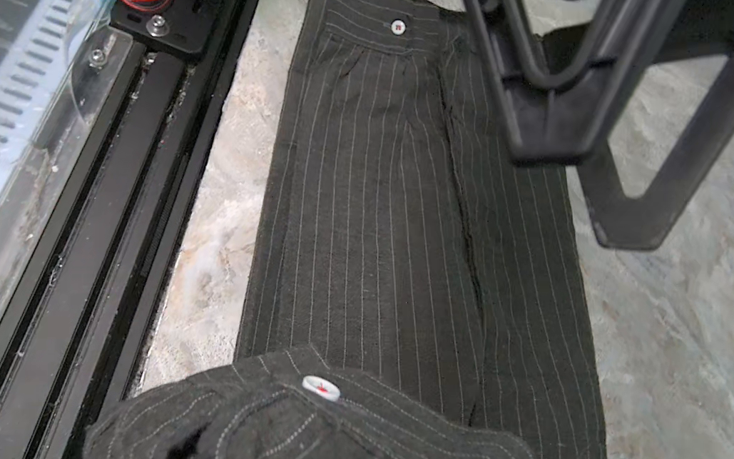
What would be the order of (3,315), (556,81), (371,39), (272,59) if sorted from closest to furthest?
1. (556,81)
2. (3,315)
3. (272,59)
4. (371,39)

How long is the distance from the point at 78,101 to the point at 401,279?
24.8cm

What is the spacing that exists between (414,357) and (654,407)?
0.220 metres

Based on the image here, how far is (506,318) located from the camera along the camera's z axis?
36.6 cm

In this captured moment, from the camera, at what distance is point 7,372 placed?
0.753ft

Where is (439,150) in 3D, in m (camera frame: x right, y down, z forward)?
(0.053, -0.058, 0.409)

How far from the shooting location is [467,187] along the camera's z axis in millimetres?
404

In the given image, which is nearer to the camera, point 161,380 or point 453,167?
point 161,380

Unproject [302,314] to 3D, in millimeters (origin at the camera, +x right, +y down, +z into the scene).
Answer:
(-42, 51, 303)

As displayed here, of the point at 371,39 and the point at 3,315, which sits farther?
the point at 371,39

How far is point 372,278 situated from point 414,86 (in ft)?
0.566

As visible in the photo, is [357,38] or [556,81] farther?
[357,38]

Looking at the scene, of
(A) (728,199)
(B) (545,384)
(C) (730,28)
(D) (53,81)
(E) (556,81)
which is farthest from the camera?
(A) (728,199)

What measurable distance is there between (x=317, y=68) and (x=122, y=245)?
0.682 feet

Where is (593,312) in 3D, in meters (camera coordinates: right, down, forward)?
(0.175, 0.064, 0.429)

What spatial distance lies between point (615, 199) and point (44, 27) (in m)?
0.355

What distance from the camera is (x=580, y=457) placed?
1.096ft

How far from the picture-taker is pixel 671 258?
498 millimetres

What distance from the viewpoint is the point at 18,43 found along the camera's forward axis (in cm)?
29.4

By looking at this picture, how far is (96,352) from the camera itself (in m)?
0.246

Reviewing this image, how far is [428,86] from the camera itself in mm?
438

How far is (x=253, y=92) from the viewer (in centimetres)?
37.3

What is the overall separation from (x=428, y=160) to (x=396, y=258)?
8.8cm
